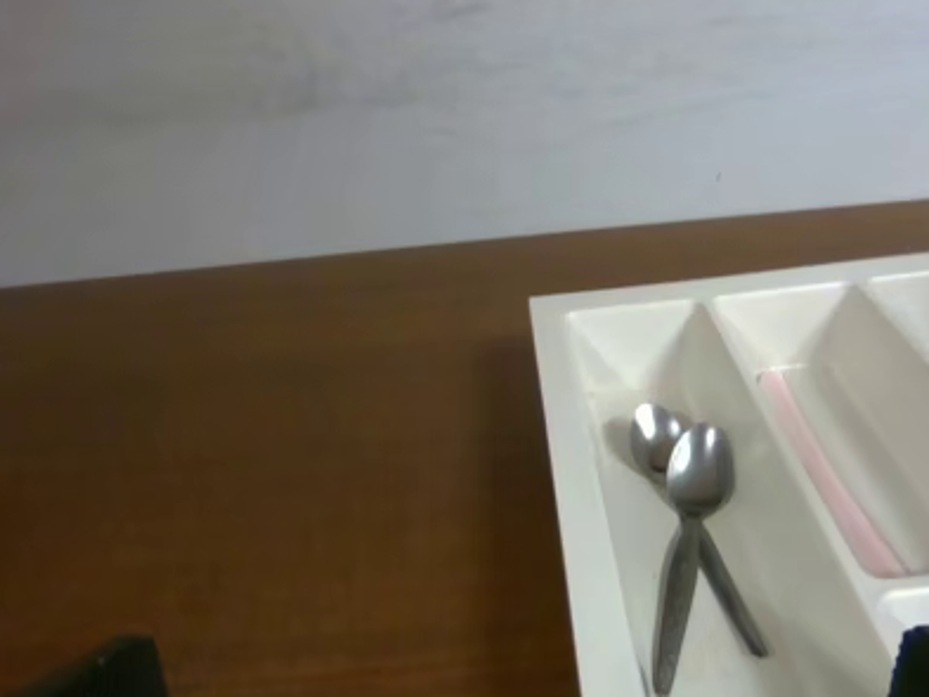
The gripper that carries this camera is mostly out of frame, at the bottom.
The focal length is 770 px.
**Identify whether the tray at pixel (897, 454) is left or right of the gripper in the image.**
right

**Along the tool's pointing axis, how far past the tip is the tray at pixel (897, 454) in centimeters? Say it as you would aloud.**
twenty-four centimetres

